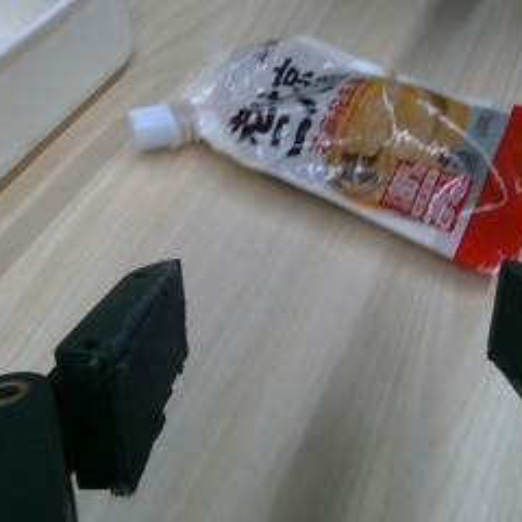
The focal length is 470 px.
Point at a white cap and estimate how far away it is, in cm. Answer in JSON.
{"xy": [155, 122], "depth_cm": 19.5}
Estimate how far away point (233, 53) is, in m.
0.232
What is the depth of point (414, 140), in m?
0.190
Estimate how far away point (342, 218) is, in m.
0.194
